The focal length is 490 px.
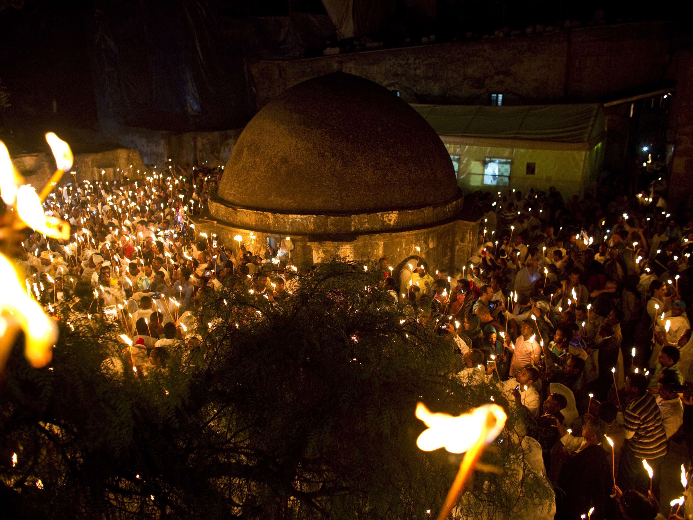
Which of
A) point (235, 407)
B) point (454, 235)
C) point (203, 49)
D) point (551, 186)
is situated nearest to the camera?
point (235, 407)

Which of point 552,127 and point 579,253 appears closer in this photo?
point 579,253

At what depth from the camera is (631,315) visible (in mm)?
7505

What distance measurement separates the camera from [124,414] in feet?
7.12

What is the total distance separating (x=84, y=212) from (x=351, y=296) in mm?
12348

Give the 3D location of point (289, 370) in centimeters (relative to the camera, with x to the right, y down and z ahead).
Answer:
(-31, 59, 260)

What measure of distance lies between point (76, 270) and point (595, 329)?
8.83 m

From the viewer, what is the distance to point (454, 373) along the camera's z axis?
2.97 m

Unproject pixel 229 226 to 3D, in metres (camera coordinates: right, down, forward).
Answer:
(-2.57, -0.74, 10.68)

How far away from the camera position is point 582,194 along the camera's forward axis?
1602 cm

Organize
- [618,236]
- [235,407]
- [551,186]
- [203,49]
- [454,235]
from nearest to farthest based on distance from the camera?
[235,407], [618,236], [454,235], [551,186], [203,49]

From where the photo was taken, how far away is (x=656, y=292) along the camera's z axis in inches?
273

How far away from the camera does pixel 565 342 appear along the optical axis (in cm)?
576

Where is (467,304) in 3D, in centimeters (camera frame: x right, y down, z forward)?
(177, 65, 722)

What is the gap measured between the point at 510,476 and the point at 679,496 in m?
2.85

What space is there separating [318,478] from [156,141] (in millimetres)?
20117

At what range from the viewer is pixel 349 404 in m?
2.48

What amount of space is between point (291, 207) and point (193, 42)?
1781cm

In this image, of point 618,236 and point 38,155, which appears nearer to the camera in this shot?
point 618,236

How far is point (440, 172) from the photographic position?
10897 millimetres

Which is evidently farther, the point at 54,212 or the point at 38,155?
the point at 38,155

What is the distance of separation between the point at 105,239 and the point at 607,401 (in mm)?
9696

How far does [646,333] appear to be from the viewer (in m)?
7.41
